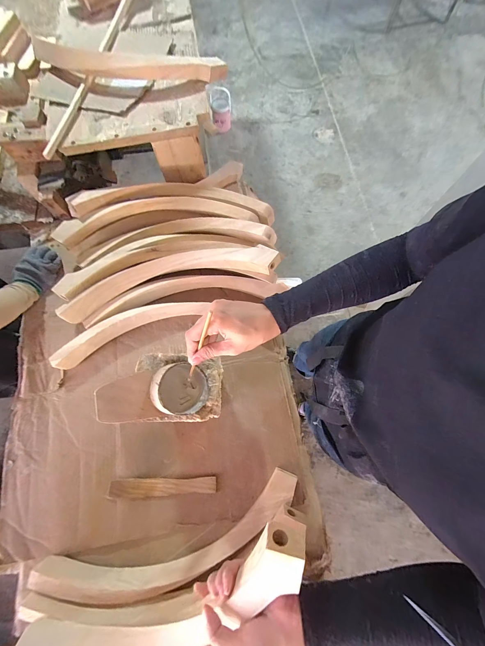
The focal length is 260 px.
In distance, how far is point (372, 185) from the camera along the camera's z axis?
1694 mm

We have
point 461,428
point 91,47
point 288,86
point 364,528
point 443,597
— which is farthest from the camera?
point 288,86

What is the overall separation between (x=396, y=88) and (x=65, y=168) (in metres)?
2.45

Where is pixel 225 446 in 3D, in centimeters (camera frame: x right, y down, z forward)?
(-3.6, 27.0, 56.9)

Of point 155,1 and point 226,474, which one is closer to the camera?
point 226,474

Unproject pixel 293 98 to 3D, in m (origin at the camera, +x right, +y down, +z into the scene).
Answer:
(0.363, -1.583, 1.847)

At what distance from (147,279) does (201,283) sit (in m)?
0.13

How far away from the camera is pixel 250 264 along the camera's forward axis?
0.58 metres

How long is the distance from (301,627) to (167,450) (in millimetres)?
354

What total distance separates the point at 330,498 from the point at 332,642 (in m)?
1.08

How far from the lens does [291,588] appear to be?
0.963 feet

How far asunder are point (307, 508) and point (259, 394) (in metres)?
0.24

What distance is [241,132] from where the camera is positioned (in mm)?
1788

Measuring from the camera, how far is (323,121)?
1.83m

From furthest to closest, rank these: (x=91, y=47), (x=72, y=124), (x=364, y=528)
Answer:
1. (x=364, y=528)
2. (x=91, y=47)
3. (x=72, y=124)

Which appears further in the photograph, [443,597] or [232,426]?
[232,426]

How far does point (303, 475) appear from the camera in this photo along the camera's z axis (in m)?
0.55

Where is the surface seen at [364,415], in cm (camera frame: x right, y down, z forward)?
(14.6, 11.1, 31.4)

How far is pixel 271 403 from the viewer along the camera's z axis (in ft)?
1.95

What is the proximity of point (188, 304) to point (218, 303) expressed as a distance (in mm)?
298

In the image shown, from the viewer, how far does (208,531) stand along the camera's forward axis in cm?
52.0

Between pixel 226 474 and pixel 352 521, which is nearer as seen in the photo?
pixel 226 474

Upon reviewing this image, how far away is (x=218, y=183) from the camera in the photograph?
2.454ft
